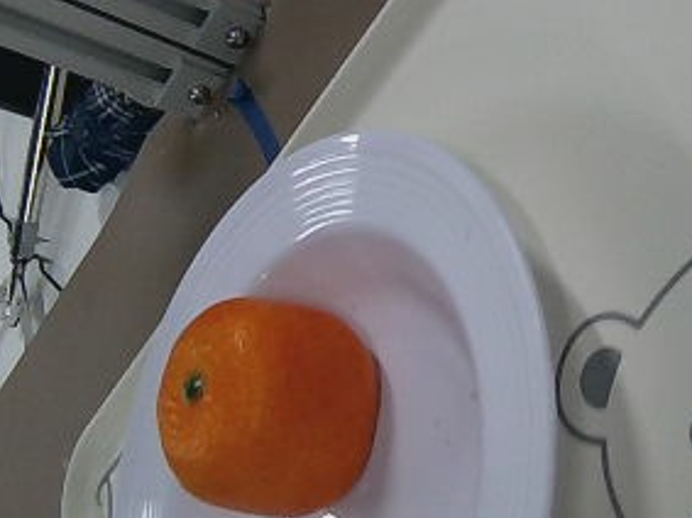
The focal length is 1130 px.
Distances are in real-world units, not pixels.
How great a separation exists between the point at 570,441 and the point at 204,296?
0.558 ft

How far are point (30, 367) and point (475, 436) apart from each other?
36.4 cm

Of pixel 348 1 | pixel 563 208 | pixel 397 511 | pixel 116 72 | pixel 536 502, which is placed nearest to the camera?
pixel 536 502

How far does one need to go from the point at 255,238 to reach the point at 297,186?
29 millimetres

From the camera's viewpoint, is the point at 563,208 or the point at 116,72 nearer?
the point at 563,208

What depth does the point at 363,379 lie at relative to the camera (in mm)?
364

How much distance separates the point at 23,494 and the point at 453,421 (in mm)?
328

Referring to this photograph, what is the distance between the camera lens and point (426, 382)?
35.6cm

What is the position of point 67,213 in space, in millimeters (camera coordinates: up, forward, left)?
(35, 909, 218)

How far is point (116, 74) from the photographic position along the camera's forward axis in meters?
0.501

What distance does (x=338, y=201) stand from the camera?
365 millimetres

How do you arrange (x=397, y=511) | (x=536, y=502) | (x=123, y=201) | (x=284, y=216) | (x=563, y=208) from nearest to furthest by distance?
(x=536, y=502) → (x=563, y=208) → (x=397, y=511) → (x=284, y=216) → (x=123, y=201)

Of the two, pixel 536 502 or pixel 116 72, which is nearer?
pixel 536 502

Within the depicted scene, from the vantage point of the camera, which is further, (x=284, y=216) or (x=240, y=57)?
(x=240, y=57)

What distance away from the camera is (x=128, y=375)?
50.6cm

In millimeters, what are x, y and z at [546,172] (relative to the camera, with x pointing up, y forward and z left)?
(26, 336, -60)

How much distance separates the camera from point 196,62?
50.4 centimetres

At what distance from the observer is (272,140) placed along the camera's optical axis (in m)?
0.474

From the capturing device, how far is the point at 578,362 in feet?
1.008

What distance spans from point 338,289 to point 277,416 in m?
0.057

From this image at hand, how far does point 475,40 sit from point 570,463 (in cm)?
15.2

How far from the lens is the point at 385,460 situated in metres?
0.364

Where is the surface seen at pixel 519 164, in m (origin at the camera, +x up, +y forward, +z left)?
(0.029, 0.347, -0.054)
